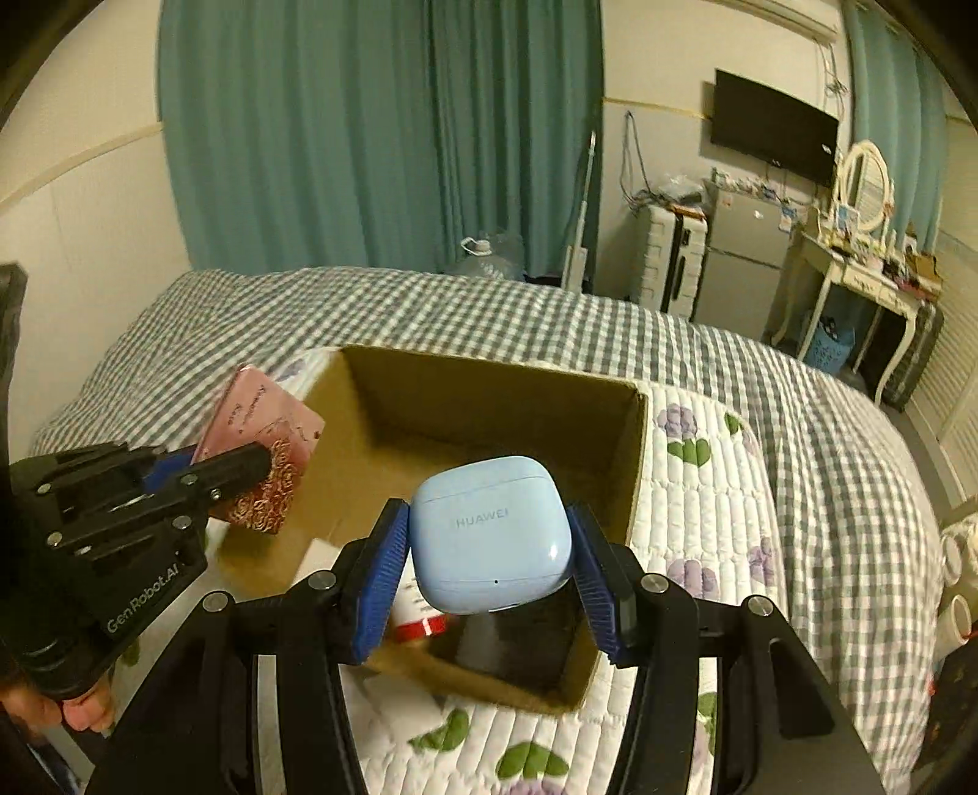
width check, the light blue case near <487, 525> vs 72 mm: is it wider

no

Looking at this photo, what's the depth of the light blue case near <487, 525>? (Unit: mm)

103 mm

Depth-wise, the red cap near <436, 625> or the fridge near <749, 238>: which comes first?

the red cap

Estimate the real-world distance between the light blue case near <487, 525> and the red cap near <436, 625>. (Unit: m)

0.158 m

